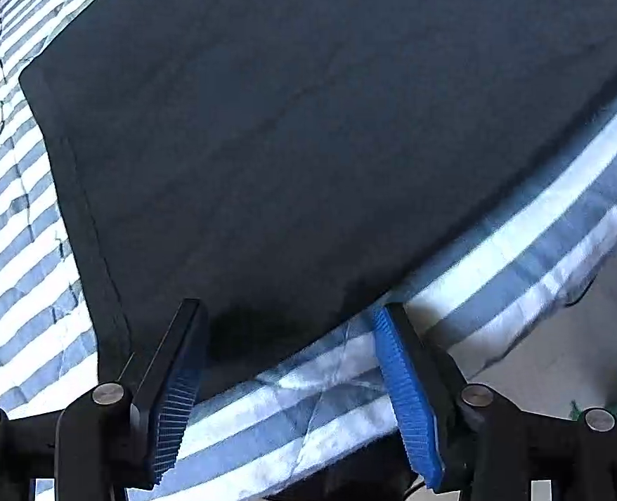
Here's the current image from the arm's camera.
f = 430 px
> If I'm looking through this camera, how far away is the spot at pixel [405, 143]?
4.9 in
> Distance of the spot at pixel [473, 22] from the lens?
4.9 in
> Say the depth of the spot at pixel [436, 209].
4.7 in
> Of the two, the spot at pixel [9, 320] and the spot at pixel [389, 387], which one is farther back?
the spot at pixel [9, 320]
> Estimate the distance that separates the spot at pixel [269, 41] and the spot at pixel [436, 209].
3.4 in
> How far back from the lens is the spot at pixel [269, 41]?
5.7 in
